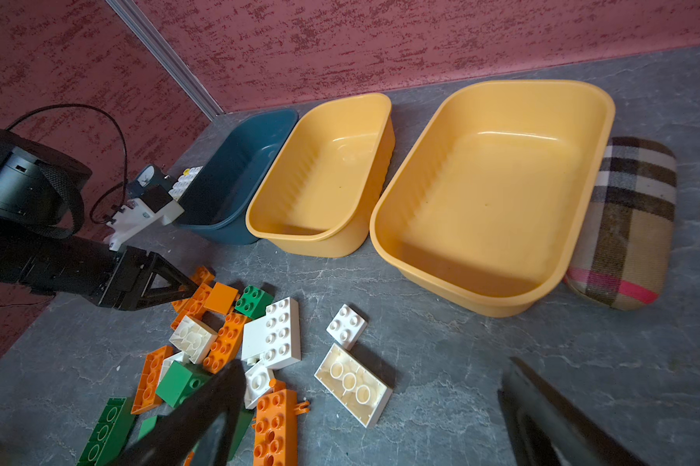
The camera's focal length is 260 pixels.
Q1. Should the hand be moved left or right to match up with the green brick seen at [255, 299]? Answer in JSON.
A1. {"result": "left"}

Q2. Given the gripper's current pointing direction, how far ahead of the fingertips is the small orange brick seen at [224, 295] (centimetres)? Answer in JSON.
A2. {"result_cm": 20}

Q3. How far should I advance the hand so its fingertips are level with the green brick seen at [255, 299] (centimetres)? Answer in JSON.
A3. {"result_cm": 19}

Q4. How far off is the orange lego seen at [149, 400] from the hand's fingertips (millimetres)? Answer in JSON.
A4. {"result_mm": 361}

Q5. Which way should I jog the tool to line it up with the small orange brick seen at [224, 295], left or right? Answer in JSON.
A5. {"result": "left"}

